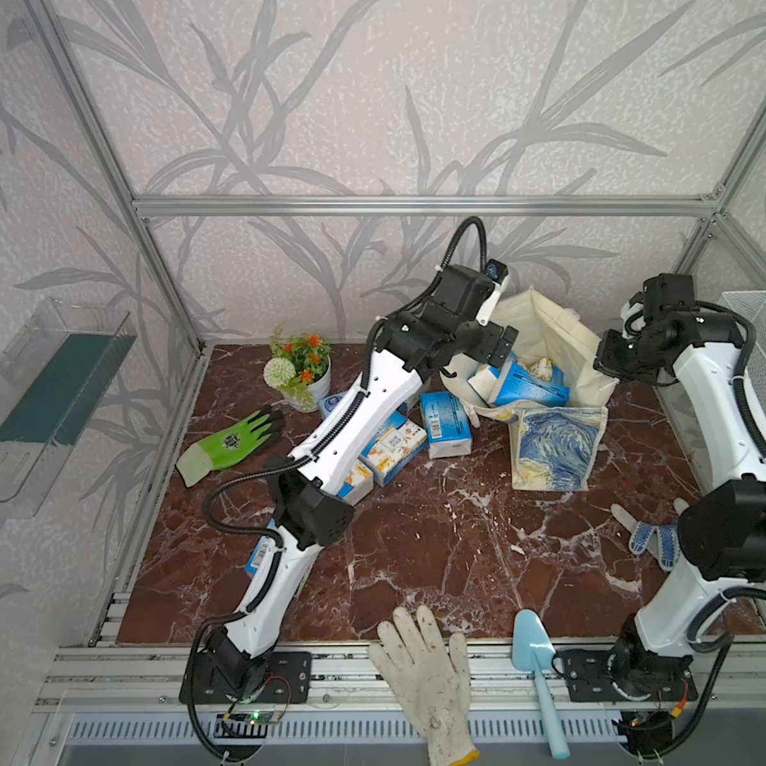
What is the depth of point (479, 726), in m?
0.714
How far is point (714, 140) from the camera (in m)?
0.885
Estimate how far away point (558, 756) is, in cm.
66.6
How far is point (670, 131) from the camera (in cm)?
87.7
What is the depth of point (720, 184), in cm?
93.4
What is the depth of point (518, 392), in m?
0.894
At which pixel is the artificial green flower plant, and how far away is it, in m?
(294, 364), 0.989 m
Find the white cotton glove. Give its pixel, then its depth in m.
(435, 690), 0.722 m
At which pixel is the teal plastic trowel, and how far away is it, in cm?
(533, 652), 77.4 cm
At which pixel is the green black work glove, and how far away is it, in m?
(263, 432), 1.032 m
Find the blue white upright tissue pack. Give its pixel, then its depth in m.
(446, 422), 0.978 m
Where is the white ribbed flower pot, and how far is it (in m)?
(306, 399), 0.967 m
